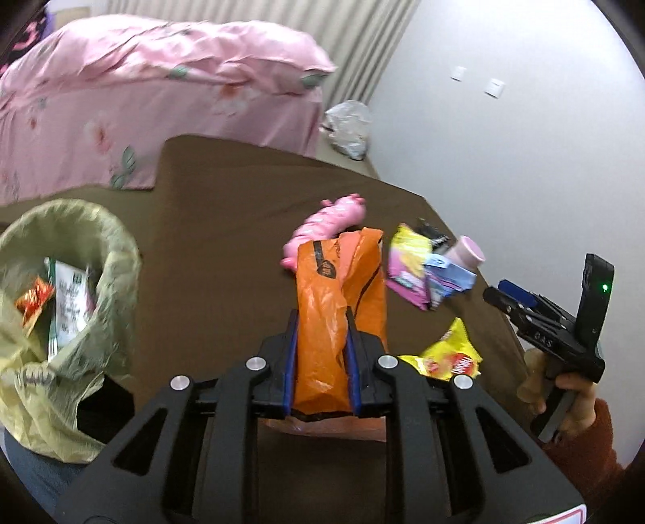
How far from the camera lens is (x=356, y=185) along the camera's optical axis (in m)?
0.430

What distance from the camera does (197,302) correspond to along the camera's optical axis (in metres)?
0.168

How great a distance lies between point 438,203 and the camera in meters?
1.076

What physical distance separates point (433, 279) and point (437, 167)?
1040mm

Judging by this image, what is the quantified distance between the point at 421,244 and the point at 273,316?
244 mm

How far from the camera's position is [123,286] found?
16.2 cm

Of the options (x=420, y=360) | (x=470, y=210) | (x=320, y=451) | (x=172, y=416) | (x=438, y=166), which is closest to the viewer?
(x=172, y=416)

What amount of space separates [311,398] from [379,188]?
1.496ft

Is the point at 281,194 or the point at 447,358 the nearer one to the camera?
the point at 447,358

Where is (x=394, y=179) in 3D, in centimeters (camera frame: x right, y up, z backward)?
(46.4, 49.0, -144.1)

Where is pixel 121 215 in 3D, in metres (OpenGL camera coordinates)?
(-0.544, 0.119, -0.513)

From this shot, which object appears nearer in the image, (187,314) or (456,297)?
(187,314)

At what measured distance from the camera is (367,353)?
0.083m

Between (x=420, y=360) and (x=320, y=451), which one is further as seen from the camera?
(x=420, y=360)

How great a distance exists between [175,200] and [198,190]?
32 millimetres

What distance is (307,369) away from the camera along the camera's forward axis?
0.273ft

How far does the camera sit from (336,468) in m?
0.124

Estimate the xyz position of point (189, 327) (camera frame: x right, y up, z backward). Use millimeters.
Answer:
(-92, -48, -152)

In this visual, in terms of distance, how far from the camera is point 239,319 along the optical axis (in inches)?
6.90

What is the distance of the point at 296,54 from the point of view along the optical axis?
0.320 metres

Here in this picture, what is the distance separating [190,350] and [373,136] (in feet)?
6.489

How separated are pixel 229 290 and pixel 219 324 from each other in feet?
0.105

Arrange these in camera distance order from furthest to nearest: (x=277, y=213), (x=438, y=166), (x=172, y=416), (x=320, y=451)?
(x=438, y=166) → (x=277, y=213) → (x=320, y=451) → (x=172, y=416)
